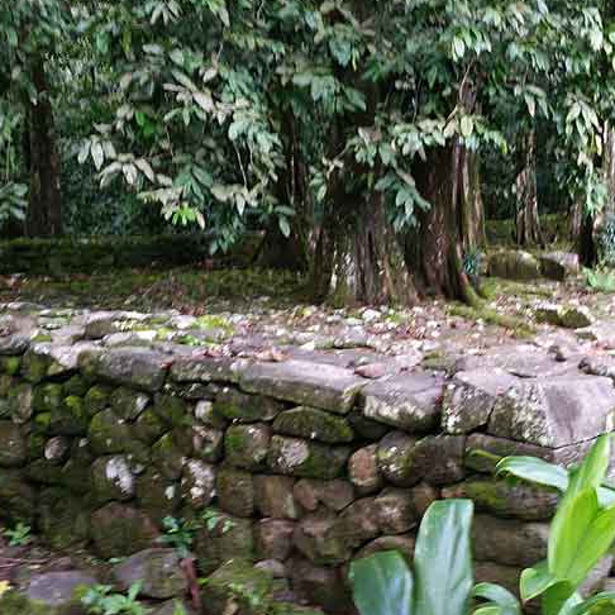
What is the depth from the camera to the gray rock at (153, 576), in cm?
337.7
